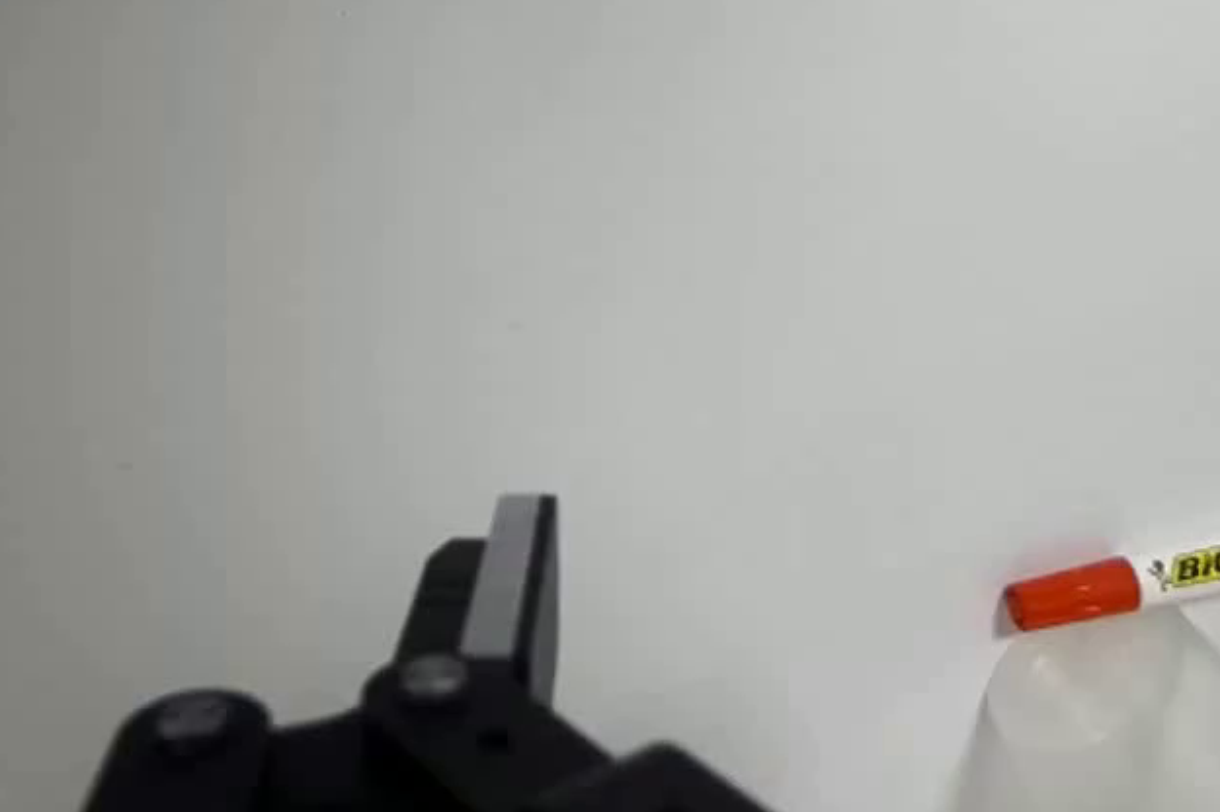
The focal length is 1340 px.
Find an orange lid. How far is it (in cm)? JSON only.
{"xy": [1070, 596], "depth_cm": 41.4}
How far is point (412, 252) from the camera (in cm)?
31.5
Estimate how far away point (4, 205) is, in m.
0.289
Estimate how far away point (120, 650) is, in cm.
36.3
